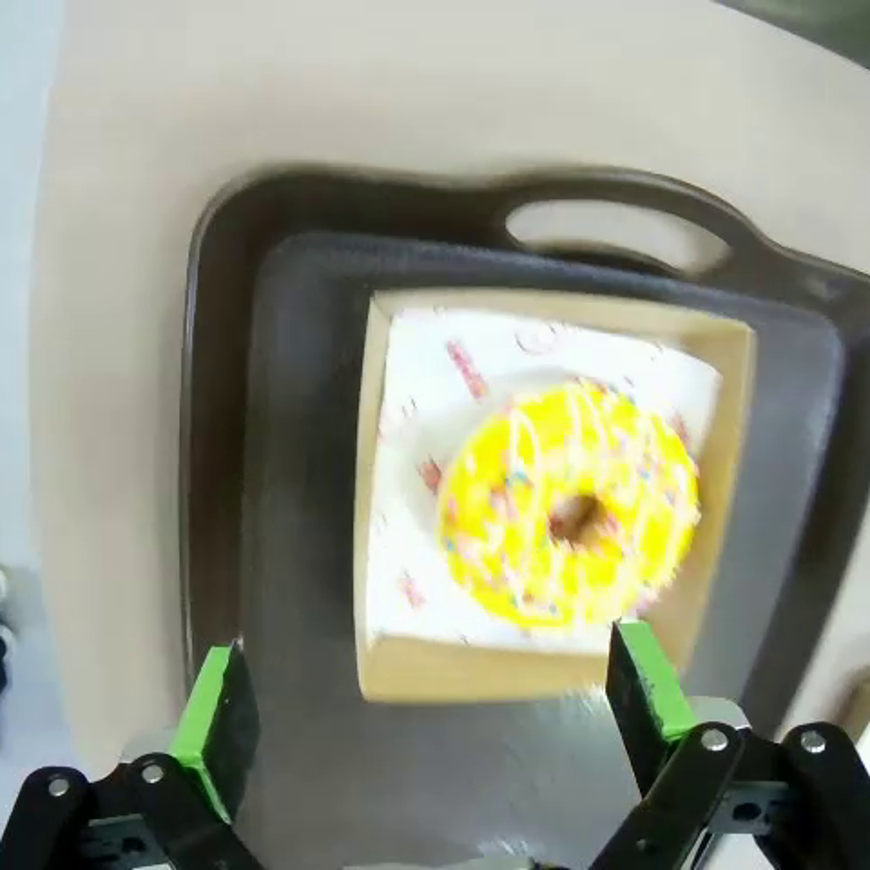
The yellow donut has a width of 9.0 centimetres.
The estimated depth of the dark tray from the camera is 21.4 centimetres.
